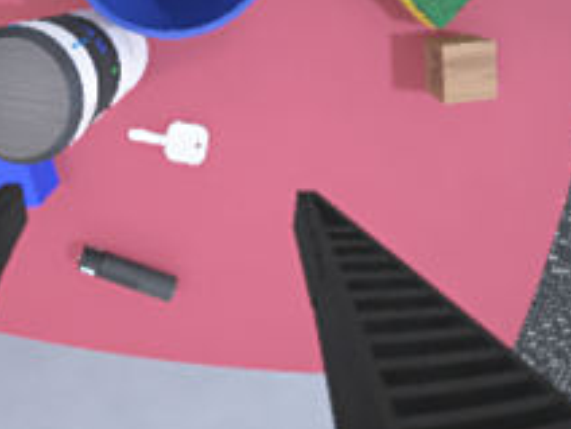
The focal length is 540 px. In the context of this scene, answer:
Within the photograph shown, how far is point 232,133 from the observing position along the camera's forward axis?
0.317 meters

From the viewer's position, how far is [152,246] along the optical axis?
0.345m

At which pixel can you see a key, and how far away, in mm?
[179, 141], 313 mm

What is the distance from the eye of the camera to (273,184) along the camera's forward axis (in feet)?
1.091

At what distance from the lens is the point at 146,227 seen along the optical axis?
1.114ft

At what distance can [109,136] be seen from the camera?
312 millimetres

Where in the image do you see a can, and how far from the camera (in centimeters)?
(44, 82), 16.8 centimeters

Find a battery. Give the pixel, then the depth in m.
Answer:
(127, 273), 0.334 m

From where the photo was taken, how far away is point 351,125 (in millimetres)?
320

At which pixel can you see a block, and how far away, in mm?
(33,176), 286 mm
